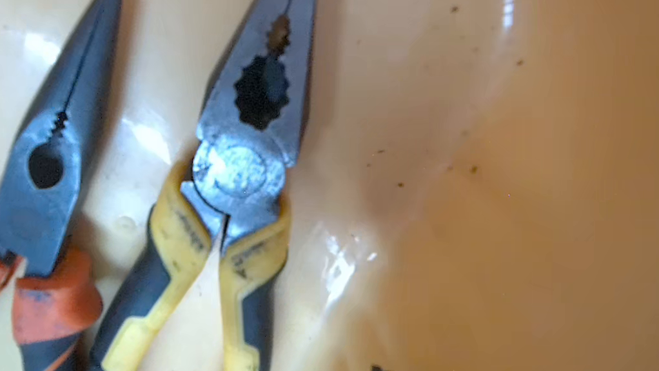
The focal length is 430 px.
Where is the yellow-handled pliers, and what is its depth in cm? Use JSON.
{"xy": [221, 203], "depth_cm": 9.6}
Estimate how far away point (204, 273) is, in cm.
12.7
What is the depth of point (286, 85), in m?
0.09
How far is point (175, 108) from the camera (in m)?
0.11
